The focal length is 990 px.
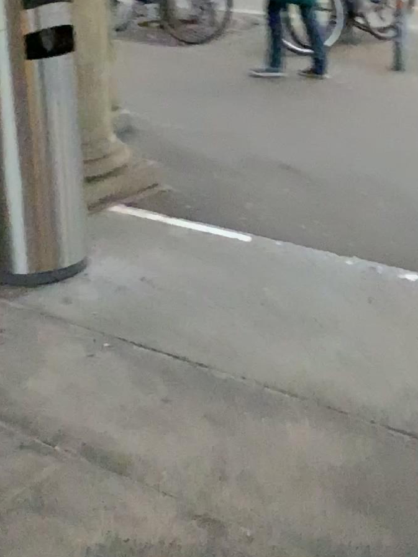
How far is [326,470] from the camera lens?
2358 mm

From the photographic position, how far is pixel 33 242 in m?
3.43

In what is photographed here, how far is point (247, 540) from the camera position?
215cm

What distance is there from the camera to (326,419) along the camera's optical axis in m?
2.56

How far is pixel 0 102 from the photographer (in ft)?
10.6

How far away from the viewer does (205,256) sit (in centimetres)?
360

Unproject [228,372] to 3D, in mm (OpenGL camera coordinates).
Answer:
(57, -259, -2805)

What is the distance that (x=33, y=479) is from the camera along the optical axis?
7.83 ft

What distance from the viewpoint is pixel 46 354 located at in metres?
2.96

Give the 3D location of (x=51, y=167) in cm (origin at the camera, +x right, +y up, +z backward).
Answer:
(-53, 38, -337)

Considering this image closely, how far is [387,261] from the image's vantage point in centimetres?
392
